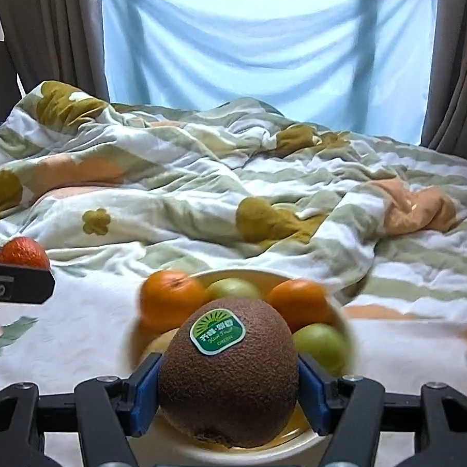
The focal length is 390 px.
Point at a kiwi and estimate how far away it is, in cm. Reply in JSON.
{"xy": [234, 395], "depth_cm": 10.7}
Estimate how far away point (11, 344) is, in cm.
34.9
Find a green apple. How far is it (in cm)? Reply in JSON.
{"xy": [320, 340], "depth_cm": 28.6}
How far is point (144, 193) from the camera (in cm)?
80.1
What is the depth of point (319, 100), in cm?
134.5
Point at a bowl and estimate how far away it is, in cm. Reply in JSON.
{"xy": [309, 447], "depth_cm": 24.1}
